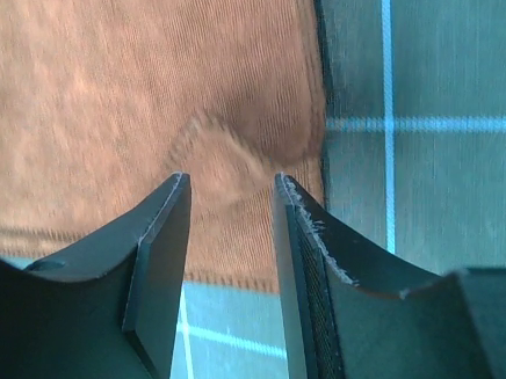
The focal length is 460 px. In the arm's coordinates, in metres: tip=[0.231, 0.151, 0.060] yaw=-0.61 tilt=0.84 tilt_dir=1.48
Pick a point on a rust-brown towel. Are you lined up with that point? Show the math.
Rust-brown towel: at (99, 15)
Where the gripper would land if lowered vertically: (286, 159)
Gap right in the image: about -0.100 m
Gap up in the image: about 0.062 m
Image right, in the arm's axes = (cos(yaw), sin(yaw)) = (cos(-0.61), sin(-0.61)) = (0.820, -0.573)
Image up, in the arm's axes = (-sin(yaw), cos(yaw)) = (0.573, 0.820)
Move = gap right * image right + gap up * image up = -0.100 * (0.820, -0.573) + 0.062 * (0.573, 0.820) = (-0.046, 0.108) m
New position = tip + move = (0.231, 0.151) + (-0.046, 0.108) = (0.185, 0.259) m
Length of the move = sqrt((-0.046)^2 + 0.108^2) = 0.117 m
Lined up (within 0.02 m)? 0.117 >= 0.02, so no
